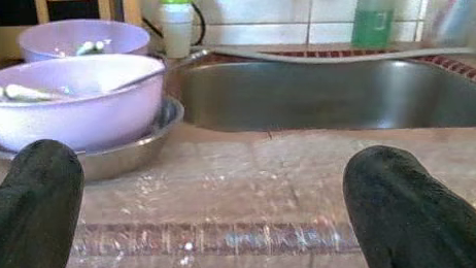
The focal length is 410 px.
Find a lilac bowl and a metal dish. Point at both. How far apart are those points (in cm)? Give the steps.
Lilac bowl: at (51, 40), depth ≈ 49.0 cm
Metal dish: at (105, 164), depth ≈ 29.0 cm
Offset in the image plane ≈ 17.7 cm
Depth offset = 49.0 − 29.0 = 20.0 cm
Total distance = √(offset in the image plane² + depth offset²) = √(17.7² + 20.0²) = 26.7 cm
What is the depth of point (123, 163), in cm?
29.7
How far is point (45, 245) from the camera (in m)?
0.08
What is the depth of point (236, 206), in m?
0.27
